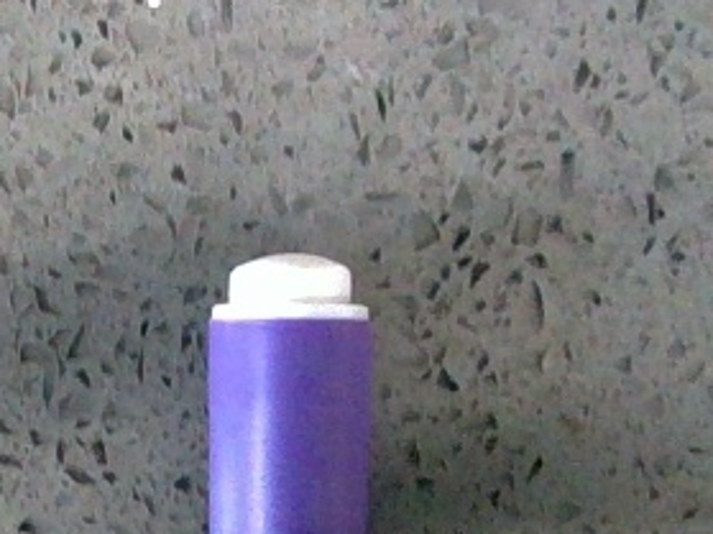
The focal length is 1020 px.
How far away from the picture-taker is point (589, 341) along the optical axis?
0.357ft

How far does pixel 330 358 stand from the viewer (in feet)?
0.29

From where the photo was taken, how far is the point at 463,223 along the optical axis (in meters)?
0.11

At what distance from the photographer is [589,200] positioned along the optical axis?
11.0cm

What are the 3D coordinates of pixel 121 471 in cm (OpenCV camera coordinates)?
(-2.4, 2.1, 10.3)

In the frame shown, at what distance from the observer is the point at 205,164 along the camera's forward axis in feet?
0.35

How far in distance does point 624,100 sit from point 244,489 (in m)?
0.06

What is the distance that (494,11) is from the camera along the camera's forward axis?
0.362ft

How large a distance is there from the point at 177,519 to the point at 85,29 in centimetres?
5.2

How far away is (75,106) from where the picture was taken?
10.5 centimetres

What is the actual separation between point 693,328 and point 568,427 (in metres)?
0.02

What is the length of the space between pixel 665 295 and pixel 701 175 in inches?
0.49

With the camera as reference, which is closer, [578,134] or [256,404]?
[256,404]

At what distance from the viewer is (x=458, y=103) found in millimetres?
109

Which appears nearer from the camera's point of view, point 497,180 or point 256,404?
point 256,404

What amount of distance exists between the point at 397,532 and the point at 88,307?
4.0 cm

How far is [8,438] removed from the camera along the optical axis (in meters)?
0.10

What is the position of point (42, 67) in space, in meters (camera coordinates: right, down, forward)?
(-0.033, -0.021, 0.105)

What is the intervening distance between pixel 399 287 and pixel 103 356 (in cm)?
3.1

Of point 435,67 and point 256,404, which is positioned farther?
point 435,67

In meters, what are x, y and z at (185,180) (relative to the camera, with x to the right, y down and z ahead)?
(-0.018, -0.009, 0.106)
